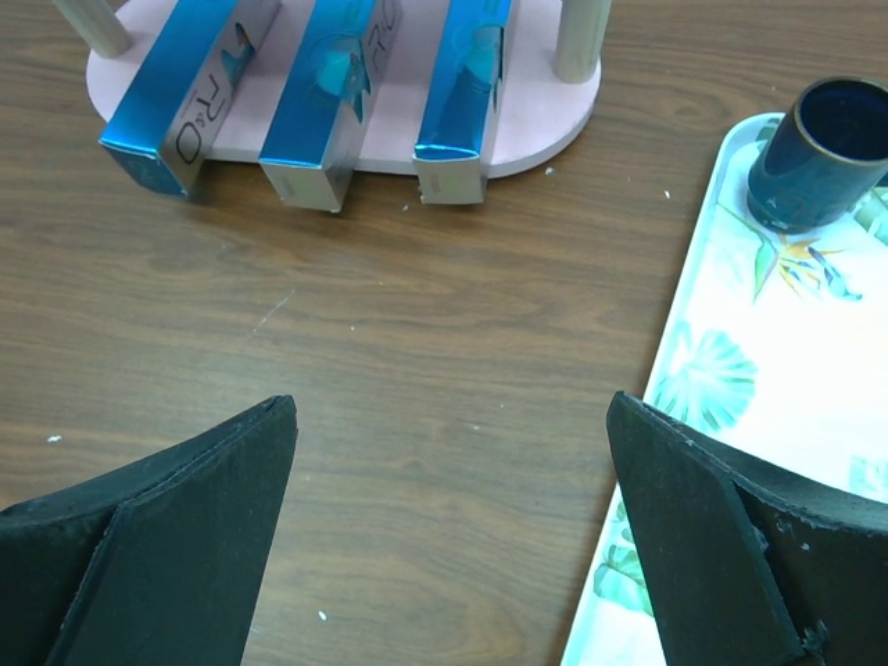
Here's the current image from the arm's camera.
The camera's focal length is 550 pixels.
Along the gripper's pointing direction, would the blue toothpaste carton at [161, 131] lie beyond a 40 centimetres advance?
No.
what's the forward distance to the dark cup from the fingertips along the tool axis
About 18.5 centimetres.
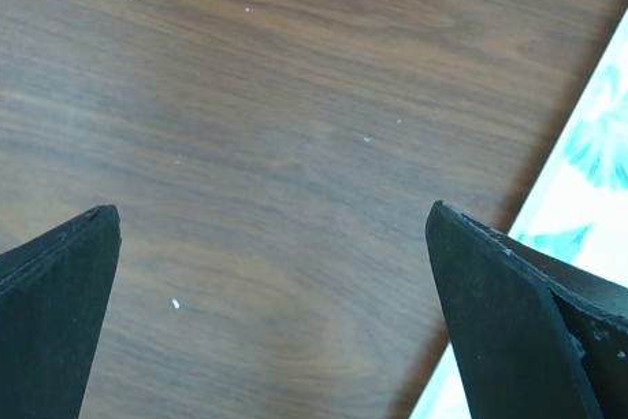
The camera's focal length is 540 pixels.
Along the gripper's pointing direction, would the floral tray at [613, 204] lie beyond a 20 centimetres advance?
No.
